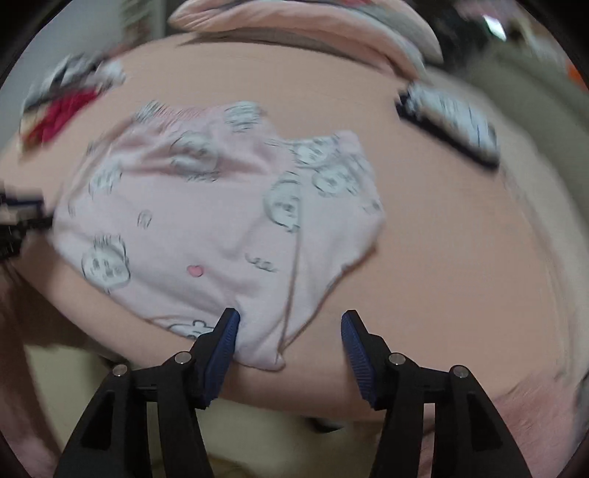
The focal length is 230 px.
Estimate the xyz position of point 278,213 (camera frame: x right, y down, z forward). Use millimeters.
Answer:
(-9, -27, 143)

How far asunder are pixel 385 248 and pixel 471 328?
0.369 ft

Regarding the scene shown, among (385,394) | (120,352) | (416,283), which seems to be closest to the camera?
(385,394)

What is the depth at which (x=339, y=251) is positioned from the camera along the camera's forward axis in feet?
0.473

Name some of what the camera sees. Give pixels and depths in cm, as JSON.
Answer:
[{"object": "garment", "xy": [220, 220], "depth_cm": 13.5}]

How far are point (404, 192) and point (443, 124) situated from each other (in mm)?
213

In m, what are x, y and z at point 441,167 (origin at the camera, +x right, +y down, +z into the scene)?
(0.219, -0.130, 0.265)

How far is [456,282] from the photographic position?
17.0 cm

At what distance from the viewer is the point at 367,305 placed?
0.488 feet

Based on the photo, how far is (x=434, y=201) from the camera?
0.718 ft

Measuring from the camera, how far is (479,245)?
0.662 feet

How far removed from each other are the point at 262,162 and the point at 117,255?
0.121m

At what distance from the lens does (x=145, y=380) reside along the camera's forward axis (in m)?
0.060

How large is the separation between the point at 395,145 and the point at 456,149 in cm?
15.6

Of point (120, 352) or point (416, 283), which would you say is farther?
point (416, 283)

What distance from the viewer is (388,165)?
0.233 m

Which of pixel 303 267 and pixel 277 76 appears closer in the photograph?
pixel 303 267

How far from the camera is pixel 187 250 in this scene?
125 mm
